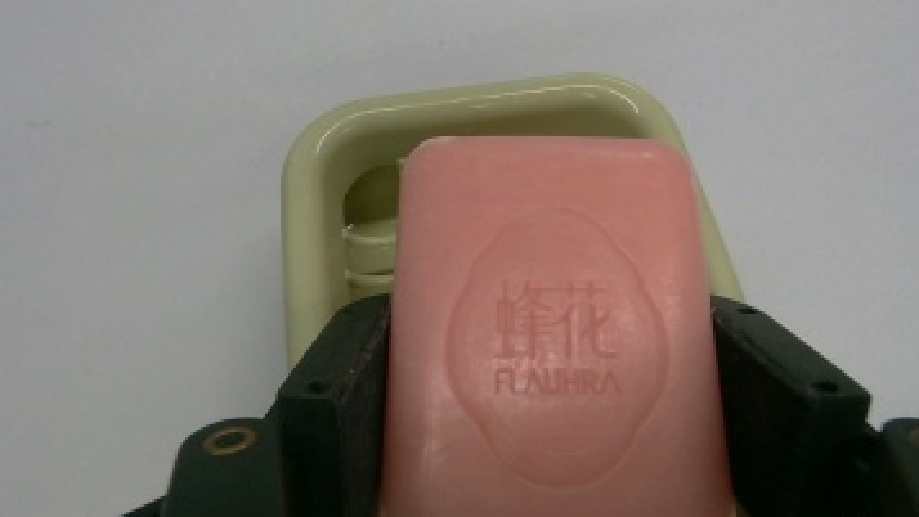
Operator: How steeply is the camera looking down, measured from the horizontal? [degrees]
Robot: 64°
